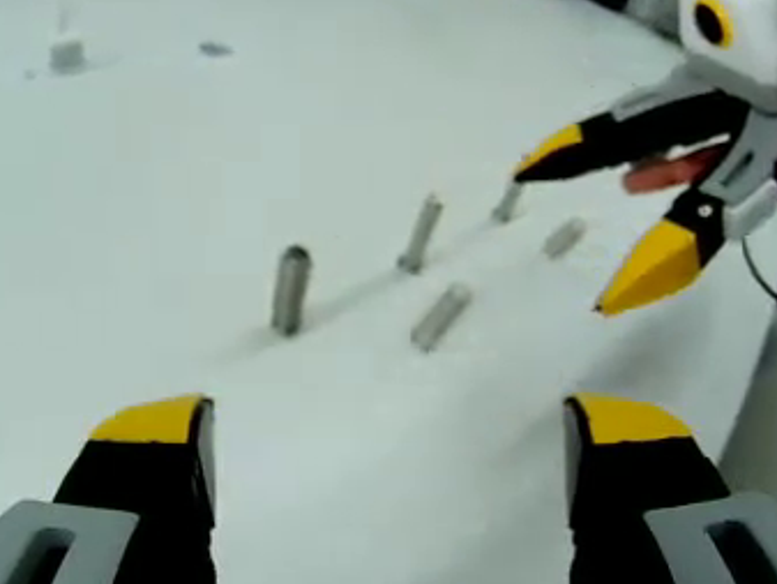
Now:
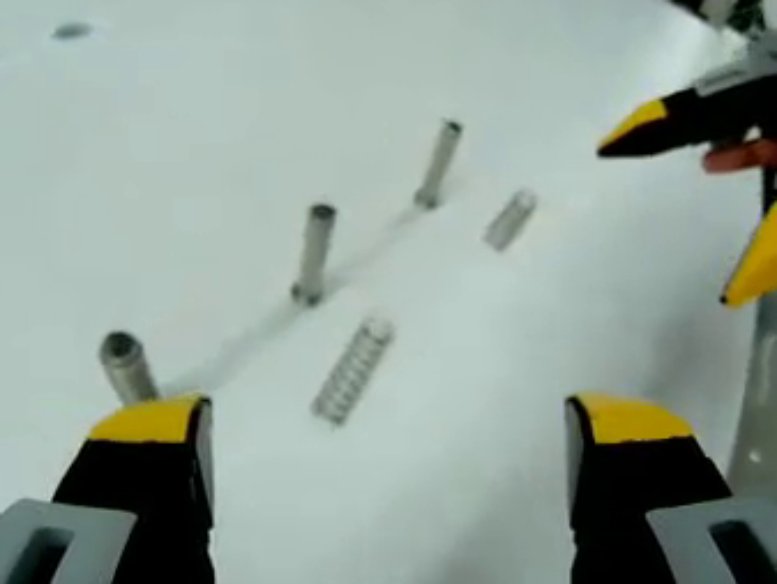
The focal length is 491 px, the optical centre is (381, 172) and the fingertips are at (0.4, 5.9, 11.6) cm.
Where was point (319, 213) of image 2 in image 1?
[429, 205]
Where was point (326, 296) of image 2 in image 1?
[424, 268]
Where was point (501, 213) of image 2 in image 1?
[557, 232]
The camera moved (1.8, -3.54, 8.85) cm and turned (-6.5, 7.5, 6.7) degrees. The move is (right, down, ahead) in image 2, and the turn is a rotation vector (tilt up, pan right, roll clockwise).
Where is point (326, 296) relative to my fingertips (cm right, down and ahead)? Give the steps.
Same point in image 1: (424, 268)
Lens distortion: small
Corrected for the turn = (424, 268) rotated by (6.5, -7.5, -6.7) degrees = (367, 209)
Shift in y = 209 − 296 = -87 px
Pixels from centre = 209 − 172 = 37 px
Depth = (focal length × move down − pixels from centre × move ahead) / shift = (491 × (-3.54) − 37 × 8.85) / (-87) = (-1738.14 − 327.45) / (-87) = -2065.59 / (-87) = 23.7 cm
Right of the camera ≈ -2.7 cm
Down from the camera ≈ 6.2 cm
From the fingertips = (right, down, depth) − fingertips = (-2.7, 6.2, 23.7) − (0.4, 5.9, 11.6) = (-3.1, 0.3, 12.1) cm
Would closing now pinch that exact spot? no
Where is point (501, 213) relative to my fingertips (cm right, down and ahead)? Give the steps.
Same point in image 1: (557, 232)
Lens distortion: small
Corrected for the turn = (557, 232) rotated by (6.5, -7.5, -6.7) degrees = (489, 159)
Shift in y = 159 − 213 = -54 px
Pixels from centre = 159 − 172 = -13 px
Depth = (focal length × move down − pixels from centre × move ahead) / shift = (491 × (-3.54) − (-13) × 8.85) / (-54) = (-1738.14 − (-115.05)) / (-54) = -1623.09 / (-54) = 30.1 cm
Right of the camera ≈ 7.5 cm
Down from the camera ≈ 2.6 cm
From the fingertips = (right, down, depth) − fingertips = (7.5, 2.6, 30.1) − (0.4, 5.9, 11.6) = (7.1, -3.3, 18.5) cm
Would closing now pinch that exact spot? no
